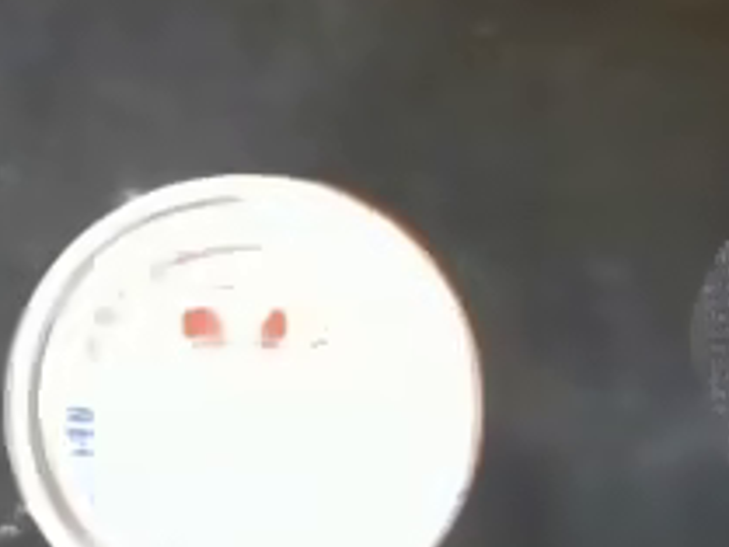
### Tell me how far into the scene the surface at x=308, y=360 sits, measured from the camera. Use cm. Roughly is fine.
Its depth is about 14 cm.

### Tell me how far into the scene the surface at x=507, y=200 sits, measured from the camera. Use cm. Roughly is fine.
Its depth is about 24 cm.

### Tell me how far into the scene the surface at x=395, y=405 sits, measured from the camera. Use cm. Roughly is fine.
Its depth is about 14 cm.

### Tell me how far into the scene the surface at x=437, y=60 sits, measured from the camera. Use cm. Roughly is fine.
Its depth is about 24 cm.

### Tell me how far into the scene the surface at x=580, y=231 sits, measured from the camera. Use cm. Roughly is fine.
Its depth is about 24 cm.

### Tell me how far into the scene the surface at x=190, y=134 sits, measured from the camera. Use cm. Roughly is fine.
Its depth is about 24 cm.

